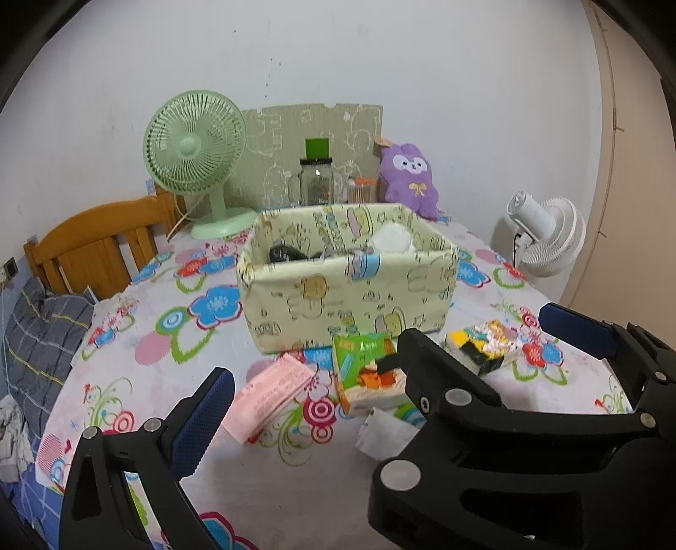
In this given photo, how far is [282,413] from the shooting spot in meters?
0.196

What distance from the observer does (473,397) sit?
0.059 m

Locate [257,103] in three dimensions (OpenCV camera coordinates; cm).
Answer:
(-21.1, -48.8, 50.2)

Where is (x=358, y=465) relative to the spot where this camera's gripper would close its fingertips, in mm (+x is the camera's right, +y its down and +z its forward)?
(13, 88, 29)

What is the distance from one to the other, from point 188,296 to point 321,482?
305mm

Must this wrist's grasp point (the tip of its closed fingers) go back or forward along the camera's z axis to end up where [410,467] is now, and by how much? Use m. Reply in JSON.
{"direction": "back", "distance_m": 0.088}

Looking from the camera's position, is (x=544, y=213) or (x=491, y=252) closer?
(x=491, y=252)

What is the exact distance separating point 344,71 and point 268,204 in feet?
1.391

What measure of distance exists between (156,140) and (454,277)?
0.539m

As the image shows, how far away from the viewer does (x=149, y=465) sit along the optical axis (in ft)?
0.153

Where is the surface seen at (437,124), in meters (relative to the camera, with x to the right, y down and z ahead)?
(0.274, -0.485, 0.583)

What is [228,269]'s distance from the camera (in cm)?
39.4

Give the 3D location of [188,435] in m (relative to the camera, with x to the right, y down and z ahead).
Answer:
(-0.052, 0.047, 0.068)

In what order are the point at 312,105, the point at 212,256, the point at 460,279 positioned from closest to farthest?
the point at 460,279 < the point at 212,256 < the point at 312,105

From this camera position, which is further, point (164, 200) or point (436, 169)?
point (436, 169)

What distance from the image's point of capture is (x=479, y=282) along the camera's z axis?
1.165ft

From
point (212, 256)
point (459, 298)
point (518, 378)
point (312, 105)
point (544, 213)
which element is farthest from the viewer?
point (544, 213)

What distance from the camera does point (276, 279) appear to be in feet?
0.628

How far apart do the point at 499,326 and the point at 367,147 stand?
57.5 cm

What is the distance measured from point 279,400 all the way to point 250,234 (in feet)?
0.531

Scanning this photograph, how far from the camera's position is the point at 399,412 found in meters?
0.195

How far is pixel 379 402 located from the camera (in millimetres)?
189

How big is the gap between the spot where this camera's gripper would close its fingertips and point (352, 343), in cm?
9.9

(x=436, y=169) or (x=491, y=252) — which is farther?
(x=436, y=169)

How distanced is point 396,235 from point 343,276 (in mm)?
124

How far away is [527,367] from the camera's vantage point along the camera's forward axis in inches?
8.65

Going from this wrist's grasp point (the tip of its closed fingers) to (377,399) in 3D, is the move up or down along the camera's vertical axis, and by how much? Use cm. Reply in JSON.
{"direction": "down", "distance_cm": 4.4}
